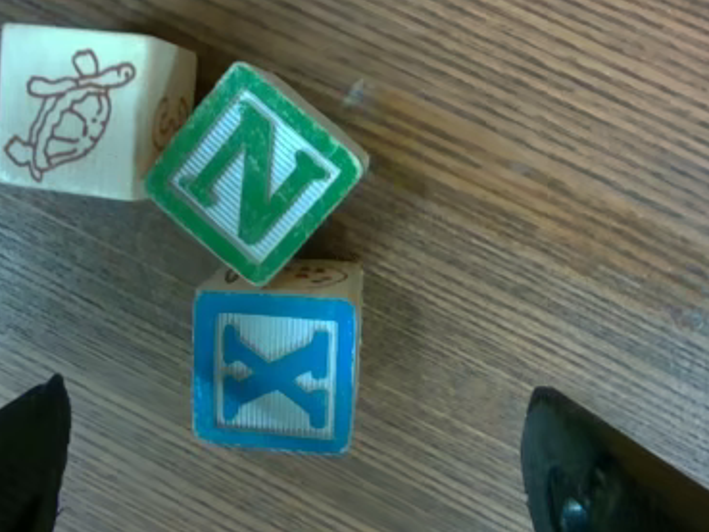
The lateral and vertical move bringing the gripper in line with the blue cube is 3 millimetres to the left and 1 millimetre up.
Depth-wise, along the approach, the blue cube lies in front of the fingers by 20 millimetres.
